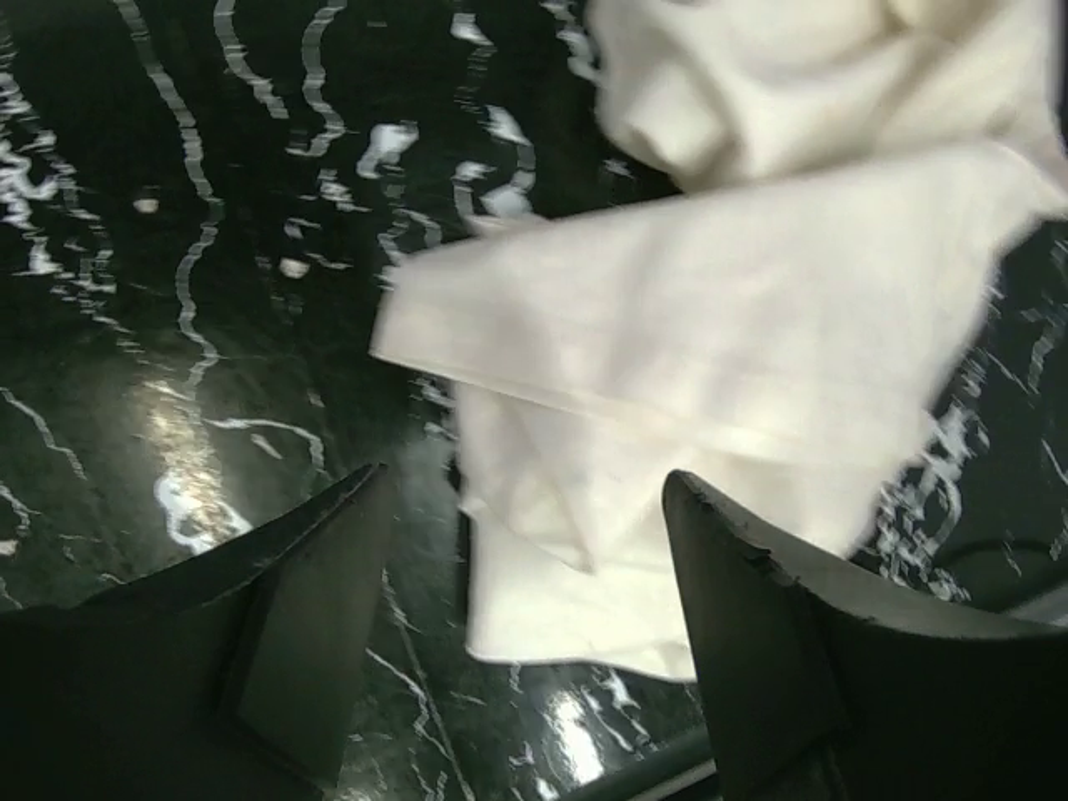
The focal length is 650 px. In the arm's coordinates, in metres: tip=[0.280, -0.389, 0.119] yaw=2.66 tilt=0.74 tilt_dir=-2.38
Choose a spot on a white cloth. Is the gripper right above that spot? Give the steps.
White cloth: pixel (758, 332)
Where the gripper would land: (473, 431)
Error right in the image ≈ 0.084 m
Error up in the image ≈ 0.034 m
Image right, in the arm's axes = (cos(yaw), sin(yaw)) = (cos(2.66), sin(2.66)) = (-0.886, 0.463)
Image up, in the arm's axes = (-sin(yaw), cos(yaw)) = (-0.463, -0.886)
Move = error right × image right + error up × image up = 0.084 × (-0.886, 0.463) + 0.034 × (-0.463, -0.886) = (-0.090, 0.009) m
New position = tip + move = (0.280, -0.389) + (-0.090, 0.009) = (0.190, -0.380) m
Distance to move = √((-0.090)² + 0.009²) = 0.090 m
Lined up (within 0.02 m)? 0.090 ≥ 0.02, so no
